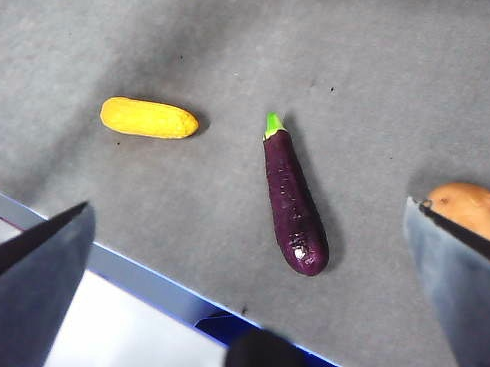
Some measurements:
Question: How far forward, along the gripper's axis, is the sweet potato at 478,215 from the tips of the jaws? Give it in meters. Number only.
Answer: 0.184

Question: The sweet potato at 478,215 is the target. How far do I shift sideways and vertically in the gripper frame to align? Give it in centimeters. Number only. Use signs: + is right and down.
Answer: +17.2, +11.8

